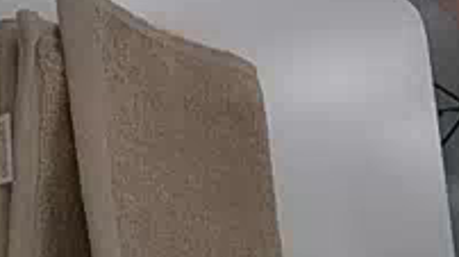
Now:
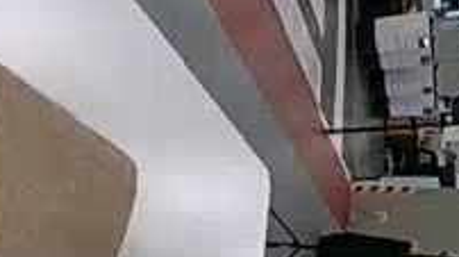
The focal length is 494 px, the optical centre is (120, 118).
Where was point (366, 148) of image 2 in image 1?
out of view
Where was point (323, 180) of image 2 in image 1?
out of view
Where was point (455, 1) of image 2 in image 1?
out of view
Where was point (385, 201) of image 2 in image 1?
out of view
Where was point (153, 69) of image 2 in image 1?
out of view
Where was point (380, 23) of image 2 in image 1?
out of view
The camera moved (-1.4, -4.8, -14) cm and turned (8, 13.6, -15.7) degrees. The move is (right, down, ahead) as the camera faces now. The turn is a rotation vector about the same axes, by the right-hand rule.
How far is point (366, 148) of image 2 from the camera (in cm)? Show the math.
Same point in image 1: out of view, so can't triangulate
Depth by eye ≈ 704.2 cm
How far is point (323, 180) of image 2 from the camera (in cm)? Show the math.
Same point in image 1: out of view, so can't triangulate
Depth by eye ≈ 496.1 cm
